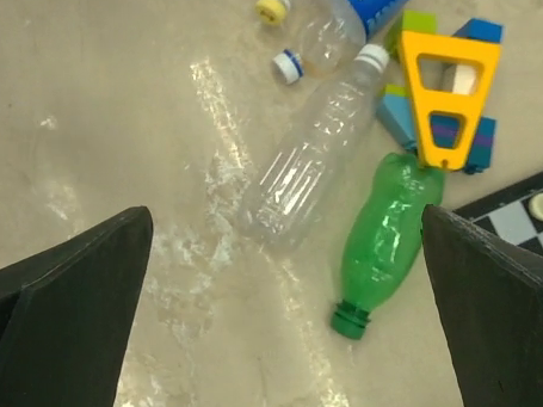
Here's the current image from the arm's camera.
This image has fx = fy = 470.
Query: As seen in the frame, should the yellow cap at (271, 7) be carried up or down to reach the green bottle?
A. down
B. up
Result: A
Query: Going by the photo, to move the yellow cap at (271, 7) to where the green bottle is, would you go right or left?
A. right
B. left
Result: A
